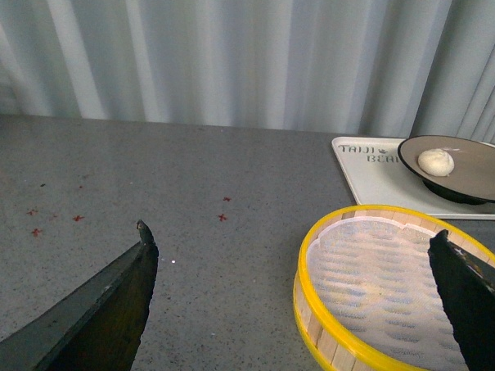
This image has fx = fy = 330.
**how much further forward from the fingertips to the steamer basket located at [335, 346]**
Still 8.7 cm.

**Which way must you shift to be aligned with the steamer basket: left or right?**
Pretty sure it's right.

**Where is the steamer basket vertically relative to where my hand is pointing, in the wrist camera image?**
Target offset 18.7 cm down.

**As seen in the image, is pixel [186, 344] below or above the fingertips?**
Pixel [186, 344] appears below the fingertips in the image.

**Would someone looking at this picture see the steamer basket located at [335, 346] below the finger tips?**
Yes.

